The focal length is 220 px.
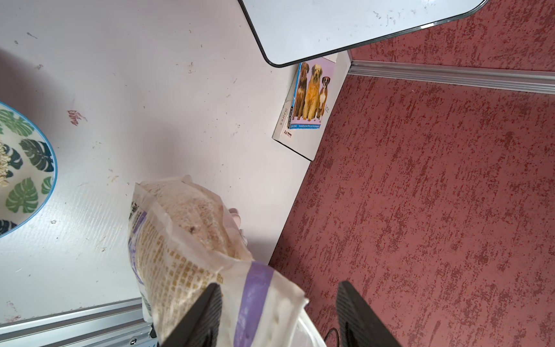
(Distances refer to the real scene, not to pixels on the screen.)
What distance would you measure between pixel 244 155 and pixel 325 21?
270 mm

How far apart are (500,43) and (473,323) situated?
1.966ft

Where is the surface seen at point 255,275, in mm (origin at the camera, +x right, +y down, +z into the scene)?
(-11, 49, 113)

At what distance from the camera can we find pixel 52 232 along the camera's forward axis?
0.844ft

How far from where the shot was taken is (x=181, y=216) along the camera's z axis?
160mm

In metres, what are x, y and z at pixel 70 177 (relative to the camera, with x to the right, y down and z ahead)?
(-0.240, 0.004, 0.254)

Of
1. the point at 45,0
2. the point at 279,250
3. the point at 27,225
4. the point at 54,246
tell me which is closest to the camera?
the point at 45,0

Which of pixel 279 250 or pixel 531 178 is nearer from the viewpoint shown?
pixel 531 178

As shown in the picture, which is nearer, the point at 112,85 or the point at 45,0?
the point at 45,0

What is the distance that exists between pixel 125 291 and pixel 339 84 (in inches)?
28.32

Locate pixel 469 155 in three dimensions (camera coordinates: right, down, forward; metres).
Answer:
(0.504, -0.044, 0.566)

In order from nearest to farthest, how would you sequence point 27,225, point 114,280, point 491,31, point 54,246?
1. point 27,225
2. point 54,246
3. point 114,280
4. point 491,31

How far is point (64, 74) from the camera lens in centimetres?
22.4

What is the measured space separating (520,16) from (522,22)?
17 mm

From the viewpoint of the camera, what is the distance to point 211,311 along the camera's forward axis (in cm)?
8.3

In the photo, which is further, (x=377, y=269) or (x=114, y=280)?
(x=377, y=269)

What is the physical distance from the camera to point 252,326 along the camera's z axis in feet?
0.36

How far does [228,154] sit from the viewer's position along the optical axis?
0.43m

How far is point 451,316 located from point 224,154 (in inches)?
24.67

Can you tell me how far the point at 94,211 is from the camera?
284mm

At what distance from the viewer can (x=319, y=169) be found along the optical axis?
30.20 inches

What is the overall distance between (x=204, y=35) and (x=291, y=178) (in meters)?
0.41

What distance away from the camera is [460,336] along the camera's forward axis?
0.50 metres
